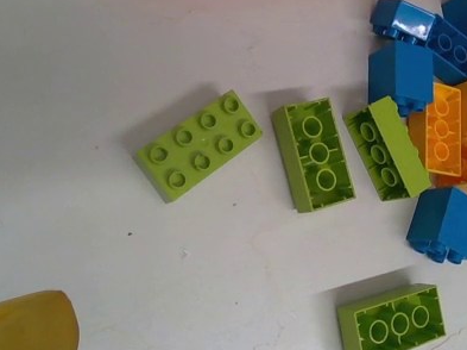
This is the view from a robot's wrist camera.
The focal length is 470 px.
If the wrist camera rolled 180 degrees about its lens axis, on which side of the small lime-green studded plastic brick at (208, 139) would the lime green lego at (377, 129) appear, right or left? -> Left
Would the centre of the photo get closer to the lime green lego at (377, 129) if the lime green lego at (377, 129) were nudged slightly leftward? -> Yes
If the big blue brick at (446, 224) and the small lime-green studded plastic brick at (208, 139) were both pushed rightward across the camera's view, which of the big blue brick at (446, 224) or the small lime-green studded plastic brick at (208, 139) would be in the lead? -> The big blue brick
